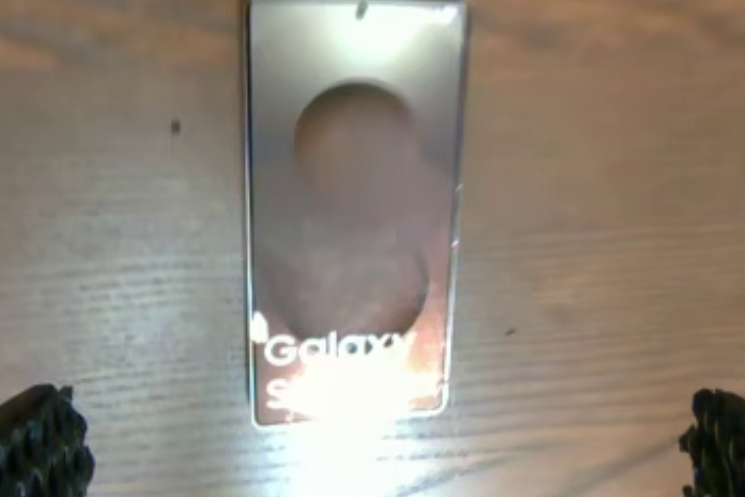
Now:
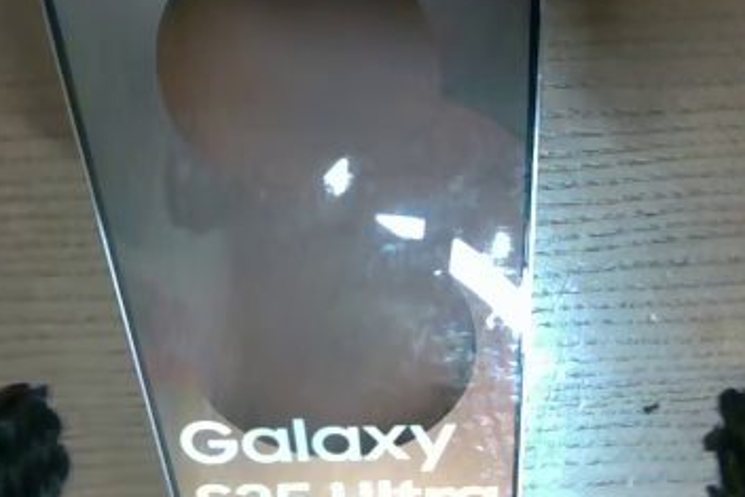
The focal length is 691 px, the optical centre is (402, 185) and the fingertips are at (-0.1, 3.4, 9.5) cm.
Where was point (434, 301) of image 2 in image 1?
[409, 261]
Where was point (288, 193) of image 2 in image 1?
[345, 202]
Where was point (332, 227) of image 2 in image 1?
[364, 221]
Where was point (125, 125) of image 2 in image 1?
[271, 168]
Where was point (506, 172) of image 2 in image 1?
[446, 195]
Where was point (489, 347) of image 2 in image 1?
[435, 286]
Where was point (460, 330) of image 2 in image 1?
[421, 277]
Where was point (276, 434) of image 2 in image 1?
[319, 343]
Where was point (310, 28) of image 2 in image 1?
[364, 125]
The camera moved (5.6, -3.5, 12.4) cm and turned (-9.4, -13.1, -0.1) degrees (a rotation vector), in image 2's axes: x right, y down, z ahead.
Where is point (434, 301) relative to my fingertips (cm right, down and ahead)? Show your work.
Match in image 1: (409, 261)
Lens distortion: small
Without the rotation = (409, 261) rotated by (9.4, 13.1, 0.1) degrees = (570, 147)
Parallax in y = 147 − 301 = -154 px
Pixels from centre = 147 − 185 = -38 px
Depth = (focal length × move down − pixels from centre × move ahead) ÷ parallax = (691 × (-3.5) − (-38) × 12.4) ÷ (-154) = (-2418.5 − (-471.2)) ÷ (-154) = -1947.3 ÷ (-154) = 12.6 cm
Right of the camera = (x − centre x) × depth ÷ focal length = (434 − 402) × 12.6 ÷ 691 = 0.6 cm
Down from the camera = (y − centre y) × depth ÷ focal length = (301 − 185) × 12.6 ÷ 691 = 2.1 cm
Offset = (right, down, depth) − fingertips = (0.6, 2.1, 12.6) − (-0.1, 3.4, 9.5) = (0.7, -1.3, 3.1) cm
If I closed now, would that point be between the fingertips? no
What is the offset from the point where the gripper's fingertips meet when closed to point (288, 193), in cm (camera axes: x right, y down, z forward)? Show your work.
Match in image 1: (345, 202)
Lens distortion: small
Without the rotation = (345, 202) rotated by (9.4, 13.1, 0.1) degrees = (504, 87)
Parallax in x = 504 − 288 = 216 px
Pixels from centre = 504 − 402 = 102 px
Depth = (focal length × move right − pixels from centre × move ahead) ÷ parallax = (691 × 5.6 − 102 × 12.4) ÷ 216 = (3869.6 − 1264.8) ÷ 216 = 2604.8 ÷ 216 = 12.1 cm
Right of the camera = (x − centre x) × depth ÷ focal length = (288 − 402) × 12.1 ÷ 691 = -2.0 cm
Down from the camera = (y − centre y) × depth ÷ focal length = (193 − 185) × 12.1 ÷ 691 = 0.1 cm
Offset = (right, down, depth) − fingertips = (-2.0, 0.1, 12.1) − (-0.1, 3.4, 9.5) = (-1.9, -3.3, 2.6) cm
If I closed now, would that point be between the fingertips? no
